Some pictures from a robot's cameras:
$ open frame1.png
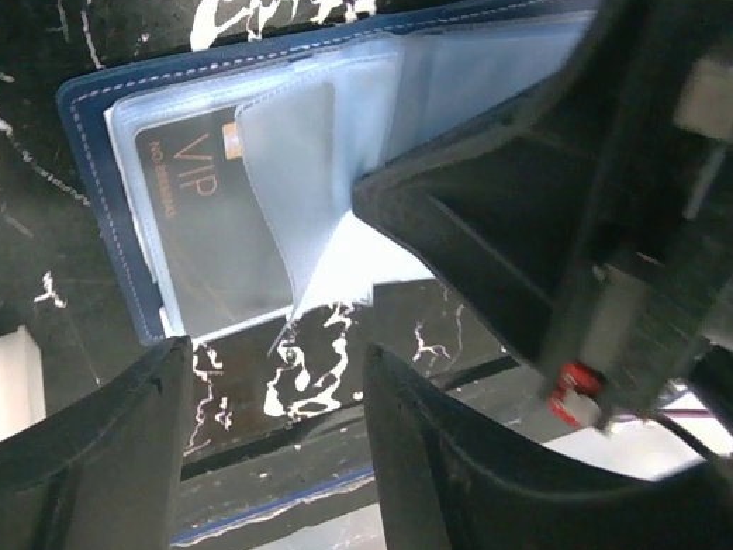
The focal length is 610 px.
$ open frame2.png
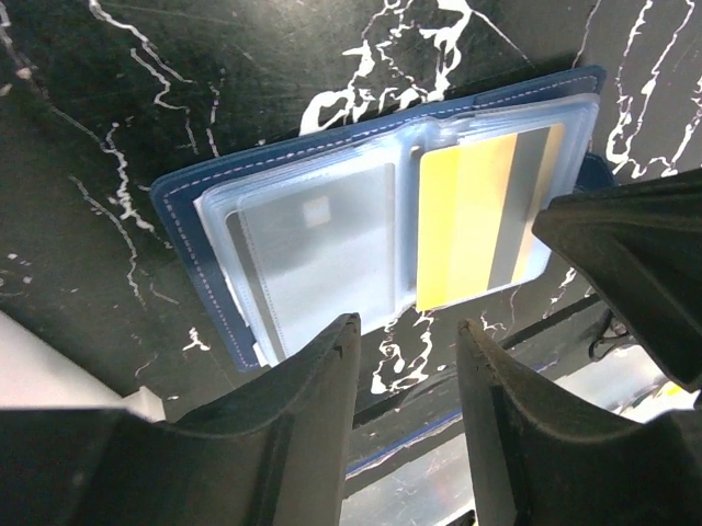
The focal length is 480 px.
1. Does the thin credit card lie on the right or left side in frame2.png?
Right
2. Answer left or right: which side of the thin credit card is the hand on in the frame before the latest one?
Right
